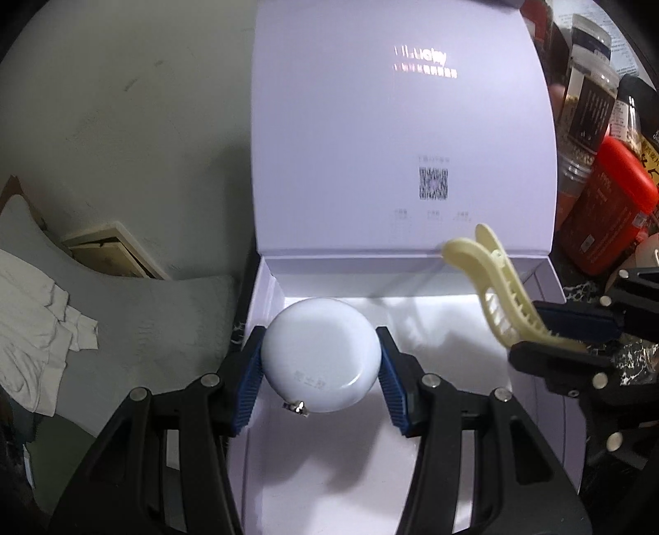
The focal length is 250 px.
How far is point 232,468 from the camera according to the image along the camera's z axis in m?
0.10

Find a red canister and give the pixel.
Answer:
[606,205]

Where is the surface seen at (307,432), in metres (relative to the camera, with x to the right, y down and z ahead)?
(-0.010, 0.116, 0.146)

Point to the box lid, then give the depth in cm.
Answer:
(404, 123), 13.0 cm

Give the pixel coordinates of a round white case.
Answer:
(321,353)

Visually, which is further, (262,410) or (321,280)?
(321,280)

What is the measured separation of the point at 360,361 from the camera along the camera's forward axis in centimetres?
8.9

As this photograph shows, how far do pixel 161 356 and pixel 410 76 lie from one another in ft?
2.09

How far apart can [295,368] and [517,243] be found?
0.16 m

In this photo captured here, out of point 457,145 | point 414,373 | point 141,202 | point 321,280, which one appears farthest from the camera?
point 141,202

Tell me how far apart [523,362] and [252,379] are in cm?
11.6

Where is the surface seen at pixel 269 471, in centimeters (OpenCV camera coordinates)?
(-3.6, 14.5, 13.0)

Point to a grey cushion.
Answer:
[156, 329]

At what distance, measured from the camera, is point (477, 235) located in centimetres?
12.1

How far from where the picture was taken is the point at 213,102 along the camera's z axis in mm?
280

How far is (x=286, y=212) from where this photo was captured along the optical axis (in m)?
0.16

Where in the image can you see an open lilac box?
(547, 296)

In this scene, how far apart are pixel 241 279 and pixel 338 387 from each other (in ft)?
1.99

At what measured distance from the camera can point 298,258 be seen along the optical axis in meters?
0.17

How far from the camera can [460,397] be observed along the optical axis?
2.54 inches

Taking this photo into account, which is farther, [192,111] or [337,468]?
[192,111]

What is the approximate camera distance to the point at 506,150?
0.396ft
